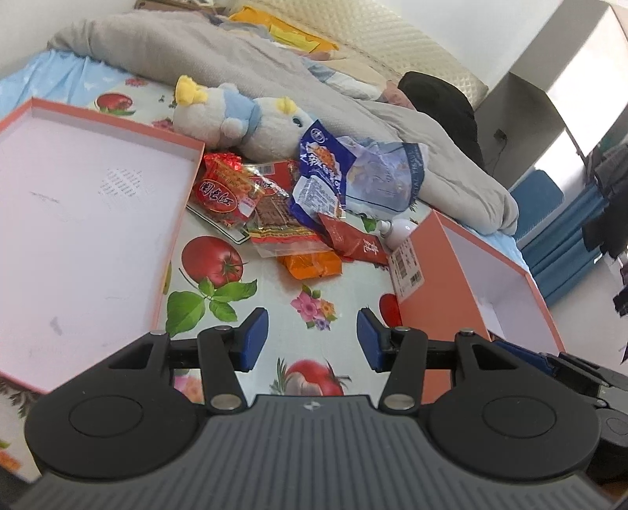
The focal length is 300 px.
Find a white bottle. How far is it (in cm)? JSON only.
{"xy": [395, 231], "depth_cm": 46.7}
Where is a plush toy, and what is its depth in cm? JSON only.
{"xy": [267, 128], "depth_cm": 40.2}
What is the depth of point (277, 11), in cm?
138.1
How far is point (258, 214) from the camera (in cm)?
34.2
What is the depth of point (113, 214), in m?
0.261
